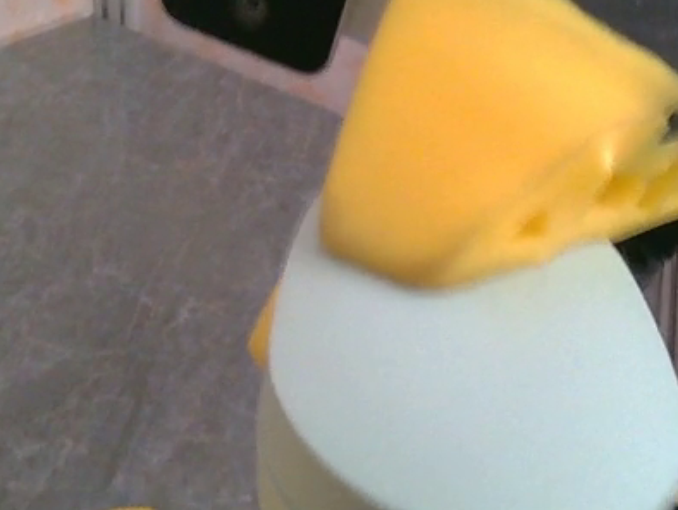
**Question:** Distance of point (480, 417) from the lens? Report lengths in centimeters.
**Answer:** 6.3cm

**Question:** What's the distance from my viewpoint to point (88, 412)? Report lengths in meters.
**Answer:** 0.407m

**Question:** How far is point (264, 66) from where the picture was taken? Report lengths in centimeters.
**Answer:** 82.6cm

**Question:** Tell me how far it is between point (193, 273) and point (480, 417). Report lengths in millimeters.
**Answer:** 470mm

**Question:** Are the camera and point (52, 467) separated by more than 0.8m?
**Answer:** no

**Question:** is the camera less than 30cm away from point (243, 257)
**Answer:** no

